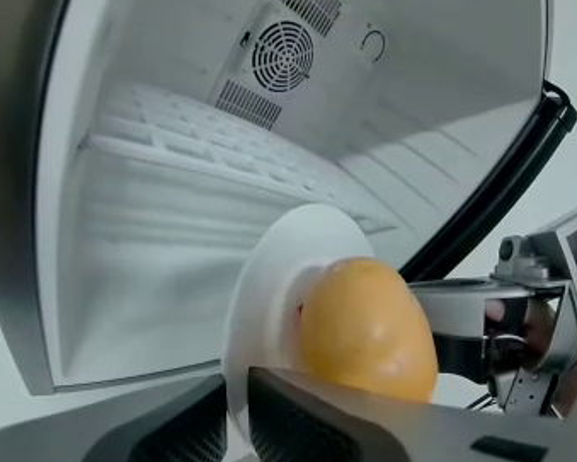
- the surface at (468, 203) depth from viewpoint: 30 centimeters.
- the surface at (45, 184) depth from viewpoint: 5 centimeters.
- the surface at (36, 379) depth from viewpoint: 10 centimeters.
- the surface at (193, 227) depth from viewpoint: 35 centimeters.
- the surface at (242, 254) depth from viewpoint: 37 centimeters.
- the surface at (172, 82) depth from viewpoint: 22 centimeters.
